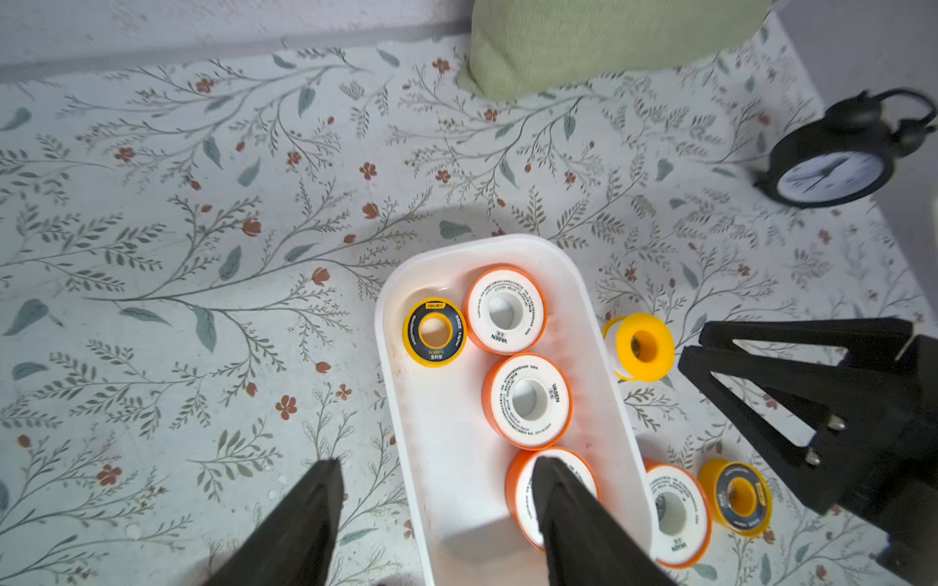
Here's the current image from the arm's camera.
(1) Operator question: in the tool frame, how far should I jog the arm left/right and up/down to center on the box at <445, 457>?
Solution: left by 0.1 cm and down by 14.6 cm
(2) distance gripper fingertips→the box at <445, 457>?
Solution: about 18.9 cm
